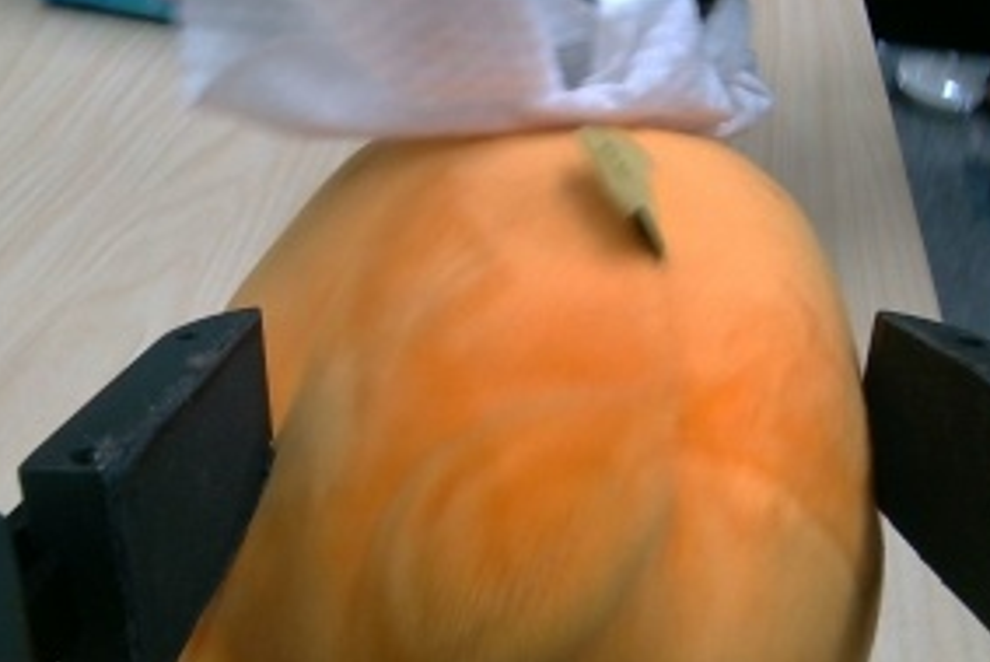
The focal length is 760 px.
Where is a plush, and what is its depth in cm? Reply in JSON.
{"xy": [561, 537], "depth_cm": 7.0}
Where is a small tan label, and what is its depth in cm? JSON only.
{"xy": [624, 162], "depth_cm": 10.0}
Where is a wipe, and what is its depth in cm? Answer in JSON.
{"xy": [411, 29], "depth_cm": 10.1}
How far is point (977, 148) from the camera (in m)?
1.395
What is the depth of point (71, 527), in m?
0.060
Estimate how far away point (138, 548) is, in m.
0.063
